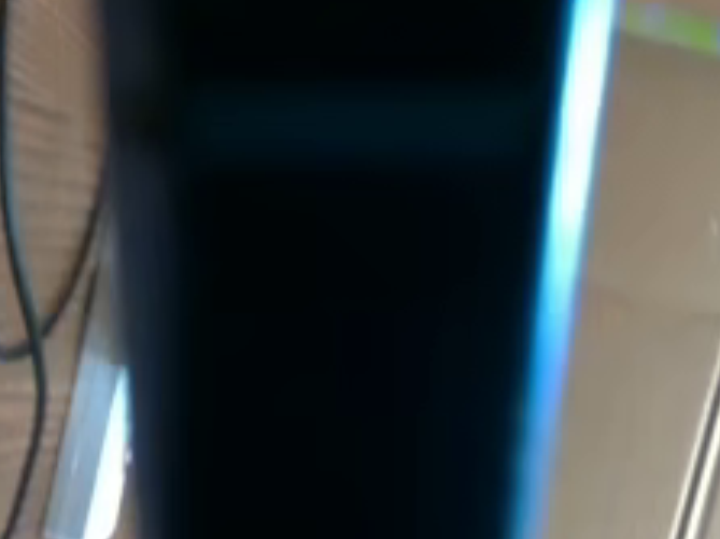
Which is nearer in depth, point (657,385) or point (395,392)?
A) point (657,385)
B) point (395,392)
B)
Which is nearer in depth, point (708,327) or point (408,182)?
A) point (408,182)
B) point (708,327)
A)
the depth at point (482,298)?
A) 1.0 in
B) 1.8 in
B)
